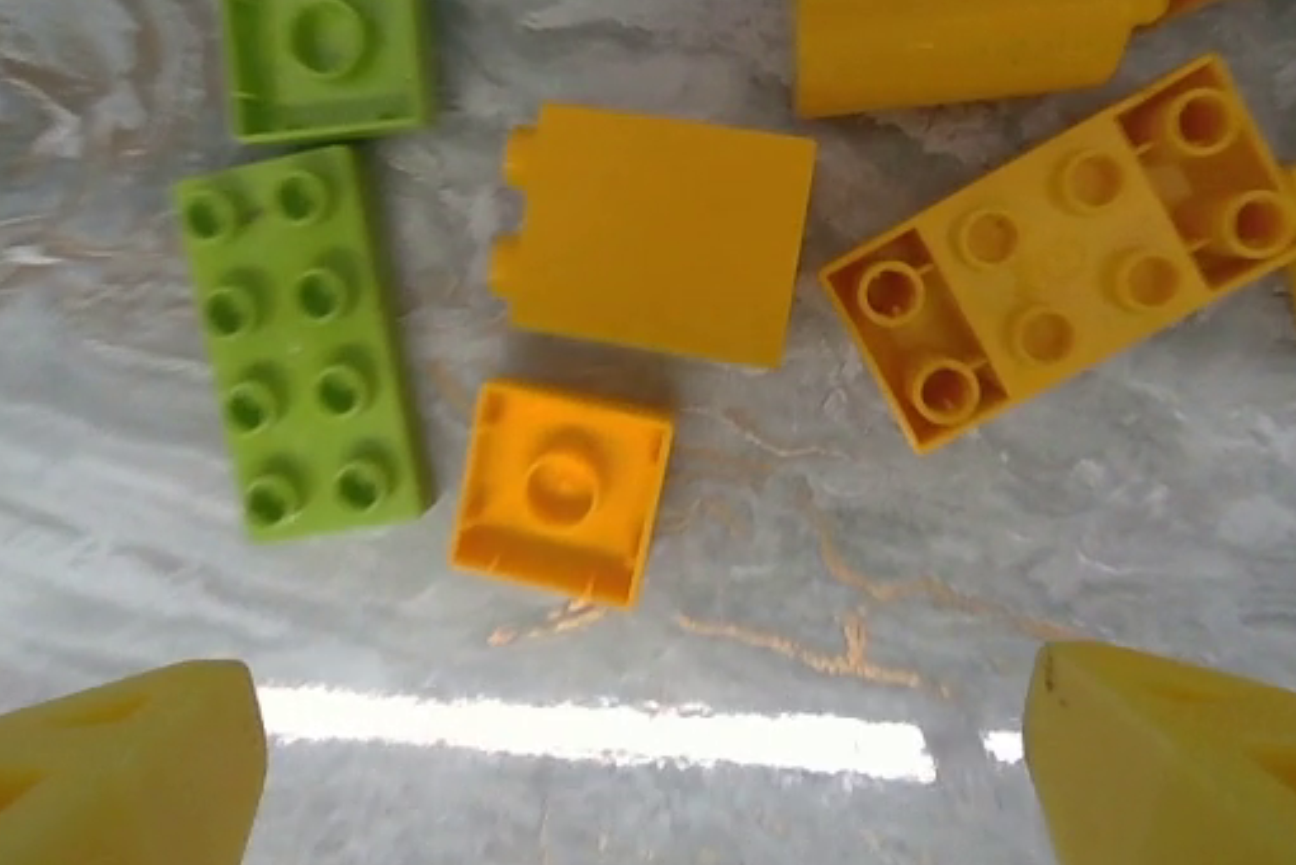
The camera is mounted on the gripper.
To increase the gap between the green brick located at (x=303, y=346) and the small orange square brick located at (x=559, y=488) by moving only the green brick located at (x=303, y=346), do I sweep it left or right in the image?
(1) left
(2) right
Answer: 1
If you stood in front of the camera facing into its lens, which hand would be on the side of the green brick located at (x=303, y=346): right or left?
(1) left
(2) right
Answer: 2
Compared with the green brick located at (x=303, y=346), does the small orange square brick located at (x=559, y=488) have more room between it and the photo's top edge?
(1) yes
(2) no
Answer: 1
